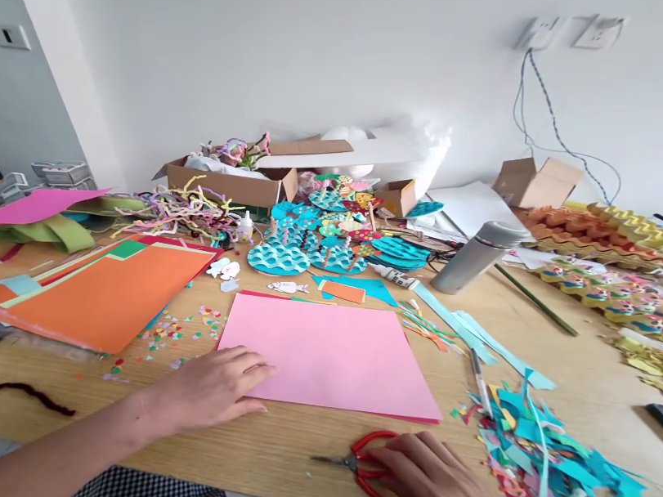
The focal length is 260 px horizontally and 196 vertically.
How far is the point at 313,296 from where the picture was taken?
1.651ft

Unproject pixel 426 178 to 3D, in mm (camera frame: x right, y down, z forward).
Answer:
(337, -349, 1096)

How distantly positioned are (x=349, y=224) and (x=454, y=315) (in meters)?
0.335

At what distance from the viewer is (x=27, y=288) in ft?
1.064

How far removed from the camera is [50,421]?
20.3cm

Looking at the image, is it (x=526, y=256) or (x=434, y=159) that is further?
(x=434, y=159)

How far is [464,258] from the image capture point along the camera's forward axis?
0.583 m

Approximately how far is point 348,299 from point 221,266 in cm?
27.4

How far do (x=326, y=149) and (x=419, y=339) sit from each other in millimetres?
774

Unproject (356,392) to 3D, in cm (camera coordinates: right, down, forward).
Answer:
(3.0, 24.9, 34.3)

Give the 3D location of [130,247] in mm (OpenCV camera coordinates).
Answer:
(-449, -4, 487)

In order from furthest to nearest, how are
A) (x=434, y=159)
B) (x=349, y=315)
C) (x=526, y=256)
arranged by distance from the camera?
(x=434, y=159)
(x=526, y=256)
(x=349, y=315)

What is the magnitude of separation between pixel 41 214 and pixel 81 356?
371 millimetres

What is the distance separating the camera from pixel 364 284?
583 mm

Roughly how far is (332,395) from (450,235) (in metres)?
0.748

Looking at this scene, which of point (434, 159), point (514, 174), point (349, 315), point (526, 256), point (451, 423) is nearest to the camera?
point (451, 423)

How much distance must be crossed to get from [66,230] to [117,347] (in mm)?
352

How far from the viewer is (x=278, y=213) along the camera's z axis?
63.3 cm

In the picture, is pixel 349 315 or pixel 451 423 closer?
pixel 451 423

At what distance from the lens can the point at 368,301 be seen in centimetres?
52.9

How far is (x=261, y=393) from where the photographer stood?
30.2 cm

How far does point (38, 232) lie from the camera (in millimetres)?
370
